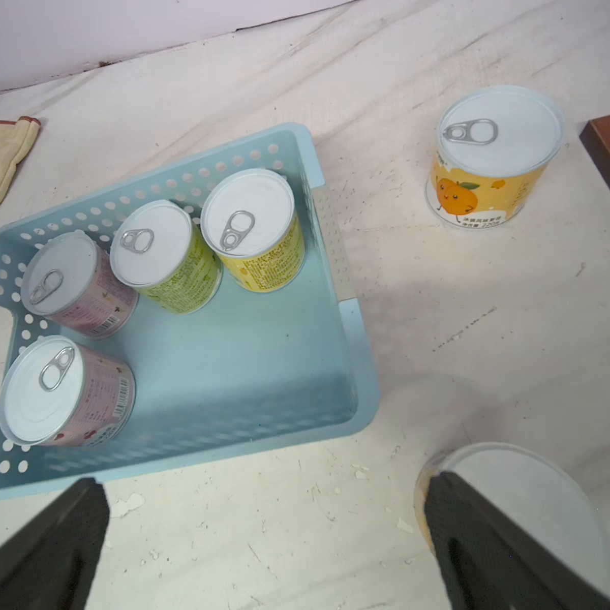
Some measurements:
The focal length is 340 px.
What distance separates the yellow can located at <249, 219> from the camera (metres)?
Around 0.262 m.

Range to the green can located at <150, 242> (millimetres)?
The green can located at <150, 242> sits about 280 mm away.

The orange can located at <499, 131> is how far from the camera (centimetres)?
23.6 cm from the camera.

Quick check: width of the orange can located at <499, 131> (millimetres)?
Around 75 mm, I'd say.

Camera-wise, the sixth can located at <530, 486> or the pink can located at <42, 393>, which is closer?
That would be the sixth can.

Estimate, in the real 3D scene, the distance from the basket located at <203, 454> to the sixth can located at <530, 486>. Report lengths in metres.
Straight line: 0.151 m.

